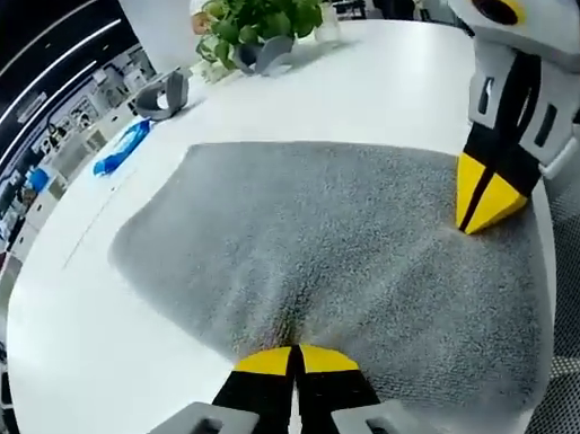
Prompt: Which of these is closer to the viewer: the point at [149, 390] or the point at [131, 81]? Tell me briefly.
Response: The closer one is the point at [149, 390].

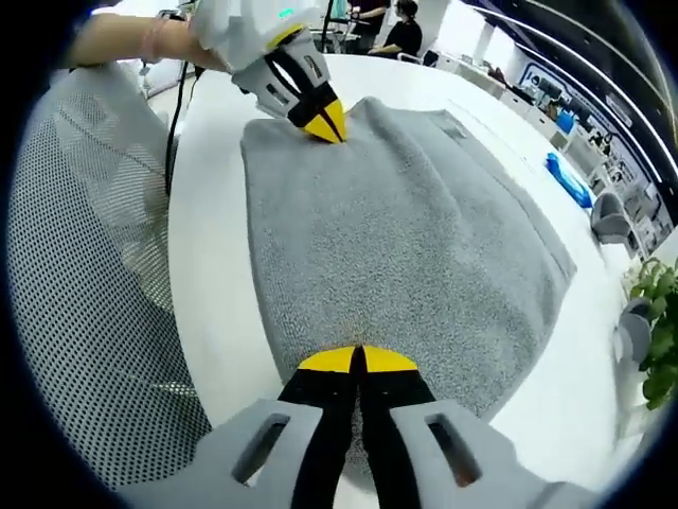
Prompt: Which of these is closer to the viewer: the point at [354, 182] or the point at [244, 338]? Tell me briefly.
Response: The closer one is the point at [244, 338].

